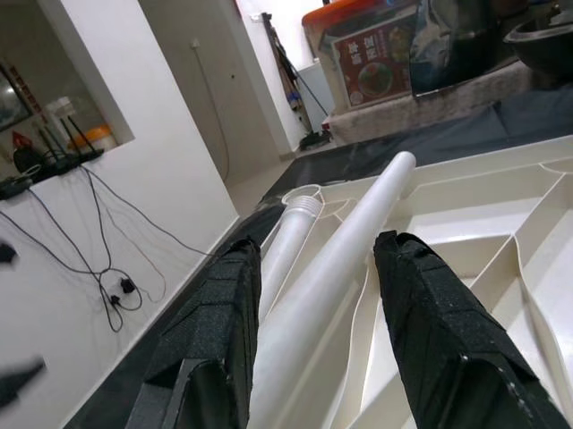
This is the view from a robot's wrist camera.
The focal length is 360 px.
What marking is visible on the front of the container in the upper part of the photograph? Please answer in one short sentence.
It bears a reddish label with pale characters and a picture of a round, bowl-like shape.
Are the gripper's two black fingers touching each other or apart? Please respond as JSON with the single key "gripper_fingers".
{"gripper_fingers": "apart"}
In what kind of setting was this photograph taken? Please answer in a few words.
An indoor room
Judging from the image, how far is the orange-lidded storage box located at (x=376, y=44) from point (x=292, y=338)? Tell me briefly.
Estimated: 0.90 meters.
